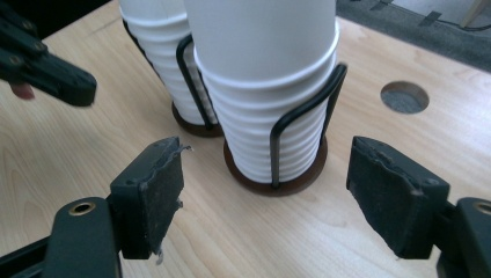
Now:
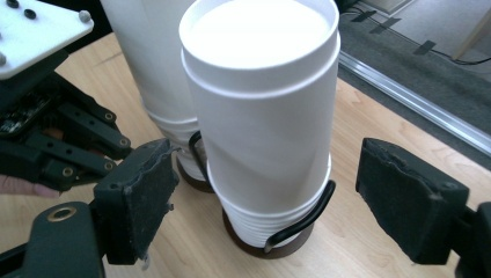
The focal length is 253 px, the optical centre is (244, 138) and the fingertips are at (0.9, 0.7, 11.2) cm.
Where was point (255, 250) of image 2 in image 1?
[262, 187]
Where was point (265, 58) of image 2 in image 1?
out of view
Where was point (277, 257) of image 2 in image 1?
[288, 194]
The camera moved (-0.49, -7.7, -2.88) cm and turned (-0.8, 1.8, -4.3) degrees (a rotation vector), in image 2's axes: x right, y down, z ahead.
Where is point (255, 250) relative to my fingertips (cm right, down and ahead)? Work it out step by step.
Match in image 1: (262, 187)
Lens distortion: small
With the camera's turn undone = (262, 187) rotated by (0.8, -1.8, 4.3) degrees = (250, 184)
Shift in y = 184 - 250 = -66 px
Pixels from centre = 184 - 138 = 46 px
Depth = (focal length * move down - pixels from centre * move ahead) / shift = (253 * (-7.7) - 46 * (-2.88)) / (-66) = (-1948.1 - (-132.48)) / (-66) = -1815.62 / (-66) = 27.5 cm
Right of the camera = (x - centre x) * depth / focal length = (255 - 244) * 27.5 / 253 = 1.2 cm
Down from the camera = (y - centre y) * depth / focal length = (250 - 138) * 27.5 / 253 = 12.2 cm
Offset = (right, down, depth) - fingertips = (1.2, 12.2, 27.5) - (0.9, 0.7, 11.2) = (0.3, 11.5, 16.3) cm
If I closed now, would that point be between the fingertips? no
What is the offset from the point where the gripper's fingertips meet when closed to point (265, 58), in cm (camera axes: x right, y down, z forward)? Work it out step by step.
Match in image 1: out of view, so can't triangulate
Depth ~ 8.9 cm
Right of the camera = (x - centre x) * depth / focal length = (265 - 244) * 8.9 / 253 = 0.7 cm
Down from the camera = (y - centre y) * depth / focal length = (58 - 138) * 8.9 / 253 = -2.8 cm
Offset = (right, down, depth) - fingertips = (0.7, -2.8, 8.9) - (0.9, 0.7, 11.2) = (-0.2, -3.5, -2.3) cm
If I closed now, would that point be between the fingertips? no
